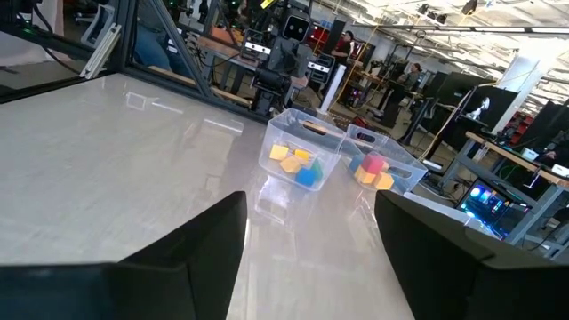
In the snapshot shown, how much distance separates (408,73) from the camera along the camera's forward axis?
179.98 inches

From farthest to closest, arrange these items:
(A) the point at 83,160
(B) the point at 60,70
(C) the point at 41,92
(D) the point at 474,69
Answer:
(D) the point at 474,69
(B) the point at 60,70
(C) the point at 41,92
(A) the point at 83,160

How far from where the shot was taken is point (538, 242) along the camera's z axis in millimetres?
2899

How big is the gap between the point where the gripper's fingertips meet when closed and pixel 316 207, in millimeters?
360

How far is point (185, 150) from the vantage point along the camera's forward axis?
0.467m

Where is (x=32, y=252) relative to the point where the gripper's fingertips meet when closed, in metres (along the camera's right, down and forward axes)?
(-0.210, 0.054, 0.119)

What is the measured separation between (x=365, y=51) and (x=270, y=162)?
15.490ft

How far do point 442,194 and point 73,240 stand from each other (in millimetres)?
4079

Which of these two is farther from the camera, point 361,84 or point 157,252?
point 361,84

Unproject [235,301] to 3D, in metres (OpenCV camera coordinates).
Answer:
(-0.042, 0.126, 0.257)

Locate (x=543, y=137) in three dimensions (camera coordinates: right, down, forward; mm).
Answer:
(2945, -263, 3221)

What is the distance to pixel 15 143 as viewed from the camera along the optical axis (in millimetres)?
332

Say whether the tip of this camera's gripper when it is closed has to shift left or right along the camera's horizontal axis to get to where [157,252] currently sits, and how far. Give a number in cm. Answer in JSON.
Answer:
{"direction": "left", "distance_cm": 3.8}

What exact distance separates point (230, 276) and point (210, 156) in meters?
0.410

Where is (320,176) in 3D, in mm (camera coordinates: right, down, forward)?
(67, 28, 505)

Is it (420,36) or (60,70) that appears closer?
(60,70)

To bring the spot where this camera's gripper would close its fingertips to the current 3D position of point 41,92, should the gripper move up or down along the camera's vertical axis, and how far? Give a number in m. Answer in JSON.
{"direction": "up", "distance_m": 0.129}

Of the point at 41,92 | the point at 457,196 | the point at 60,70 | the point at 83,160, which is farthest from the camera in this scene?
the point at 457,196

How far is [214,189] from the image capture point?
40.0 centimetres

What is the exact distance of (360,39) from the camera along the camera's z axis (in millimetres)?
4709

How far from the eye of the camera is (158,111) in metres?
0.566

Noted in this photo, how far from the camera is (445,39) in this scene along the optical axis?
14.862ft

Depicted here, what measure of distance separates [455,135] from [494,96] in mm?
654

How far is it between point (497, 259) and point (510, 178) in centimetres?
389.7

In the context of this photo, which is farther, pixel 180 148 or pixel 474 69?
pixel 474 69

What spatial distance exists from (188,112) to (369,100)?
4.748 meters

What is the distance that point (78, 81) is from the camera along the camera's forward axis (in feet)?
1.824
